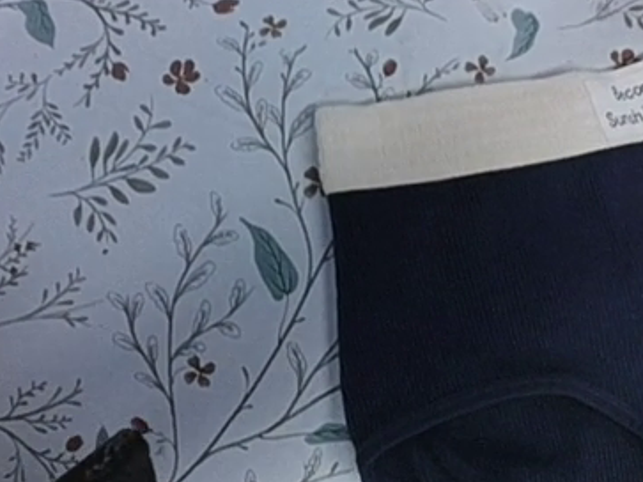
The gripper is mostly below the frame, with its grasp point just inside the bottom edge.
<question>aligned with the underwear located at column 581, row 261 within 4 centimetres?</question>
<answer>no</answer>
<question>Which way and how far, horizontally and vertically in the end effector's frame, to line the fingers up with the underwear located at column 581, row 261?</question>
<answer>Go 6.9 centimetres right and 4.4 centimetres down.</answer>
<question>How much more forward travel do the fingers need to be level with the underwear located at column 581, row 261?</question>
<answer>Looks like 12.6 centimetres.</answer>
